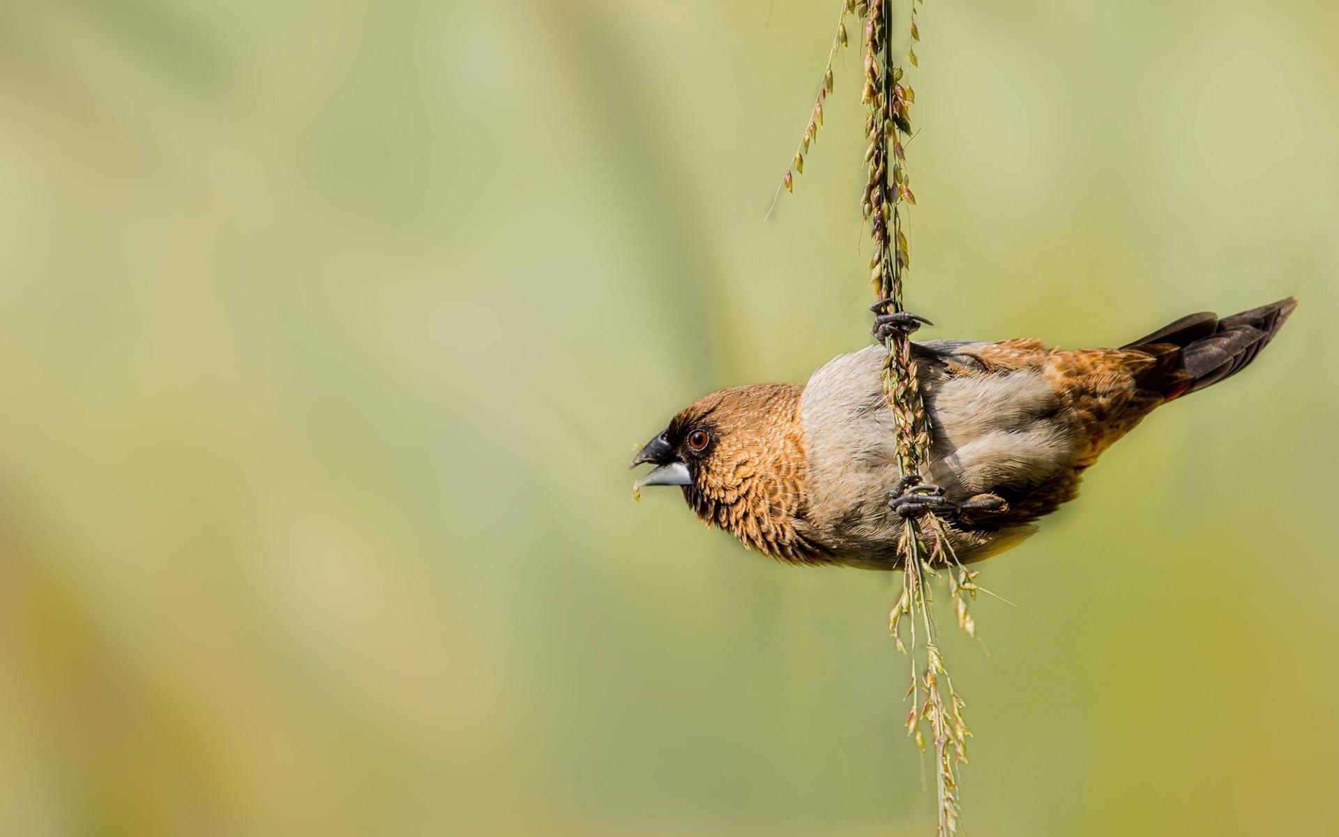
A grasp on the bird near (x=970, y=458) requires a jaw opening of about 3.9 centimeters.
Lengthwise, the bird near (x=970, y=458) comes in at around 10.4 centimeters.
